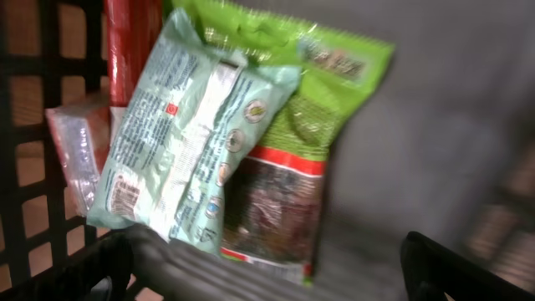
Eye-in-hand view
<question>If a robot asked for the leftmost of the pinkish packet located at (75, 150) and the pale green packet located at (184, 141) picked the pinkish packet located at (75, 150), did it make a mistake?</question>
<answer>no</answer>
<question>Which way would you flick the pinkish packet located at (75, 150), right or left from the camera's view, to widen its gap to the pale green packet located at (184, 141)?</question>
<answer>left</answer>
